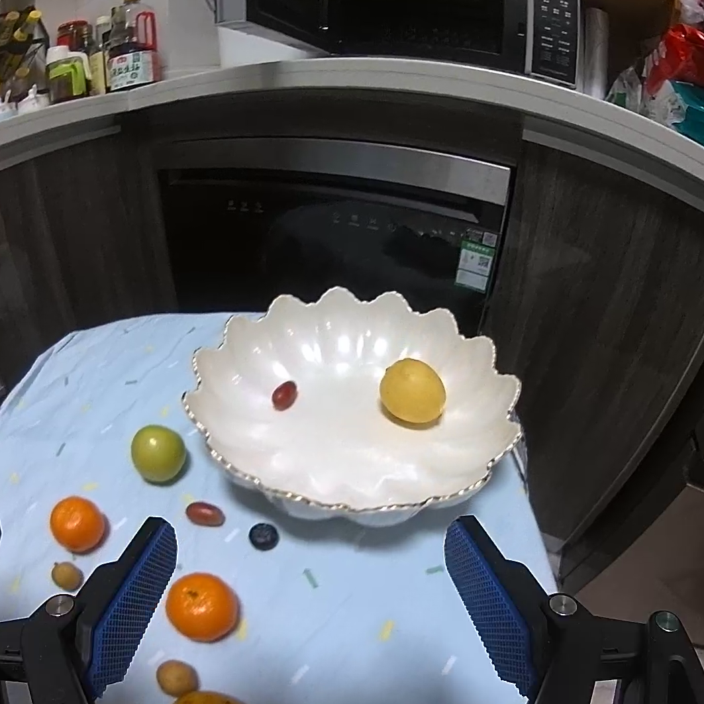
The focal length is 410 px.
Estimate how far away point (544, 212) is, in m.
0.392
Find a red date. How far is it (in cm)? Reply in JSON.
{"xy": [284, 395], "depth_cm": 38.6}
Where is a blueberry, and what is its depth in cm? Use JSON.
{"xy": [264, 535], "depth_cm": 29.0}
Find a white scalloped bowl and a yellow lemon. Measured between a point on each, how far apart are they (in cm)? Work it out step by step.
White scalloped bowl: pixel (338, 471), depth ~ 33.9 cm
Yellow lemon: pixel (413, 392), depth ~ 35.3 cm
Difference across the image ~ 9.5 cm
Depth difference = 35.3 - 33.9 = 1.4 cm
Distance = sqrt(difference across the image**2 + depth difference**2) = sqrt(9.5**2 + 1.4**2) = 9.6 cm
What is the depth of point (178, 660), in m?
0.224
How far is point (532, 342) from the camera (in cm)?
50.6
